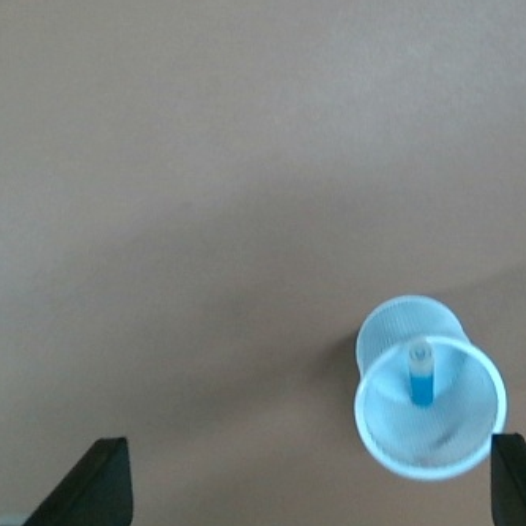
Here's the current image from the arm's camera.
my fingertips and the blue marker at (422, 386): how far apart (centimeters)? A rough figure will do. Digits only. 29
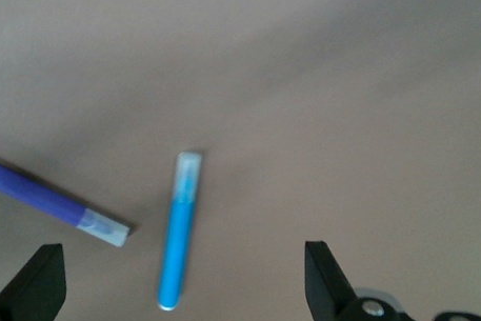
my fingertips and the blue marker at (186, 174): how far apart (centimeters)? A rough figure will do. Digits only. 13
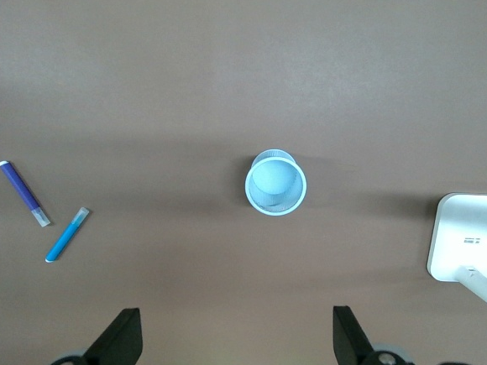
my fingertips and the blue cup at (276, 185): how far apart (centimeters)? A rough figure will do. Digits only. 41
